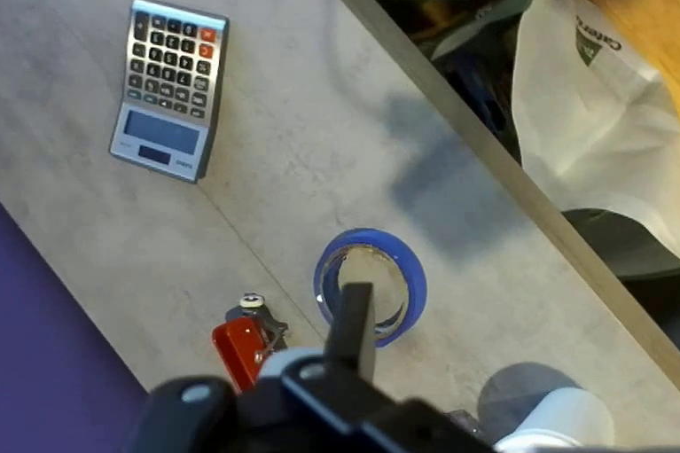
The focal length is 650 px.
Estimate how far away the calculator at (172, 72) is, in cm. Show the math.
Real size: about 14.3 cm
Edges: (158, 170), (182, 7)
Size in the image = sqrt((182 - 158)^2 + (170 - 7)^2) = 165 px
Distance from the camera = focal length * real size / size in the image = 650 * 14.3 / 165 = 56.3 cm
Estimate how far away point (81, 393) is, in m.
0.65
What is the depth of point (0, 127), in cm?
68.9
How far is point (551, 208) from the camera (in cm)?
53.4
